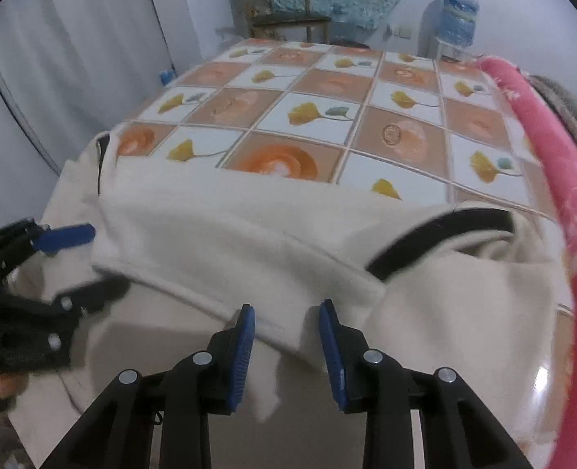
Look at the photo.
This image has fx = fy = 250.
Relative to the camera, pixel <168, 289> sits at a depth of 14.0 cm.
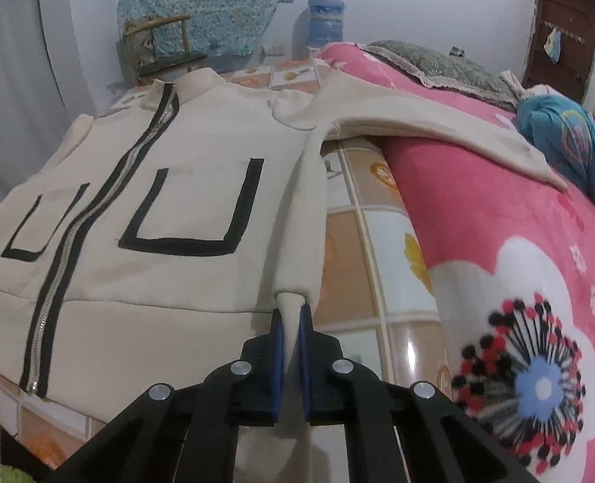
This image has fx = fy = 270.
Relative to the camera, pixel <161, 399> sits at a depth of 5.7 cm.
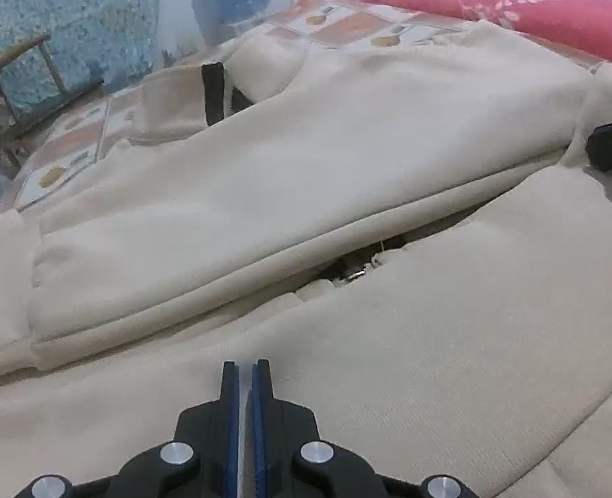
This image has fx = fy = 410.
Relative to the camera, pixel <489, 387> sits at a depth of 10.5 cm.
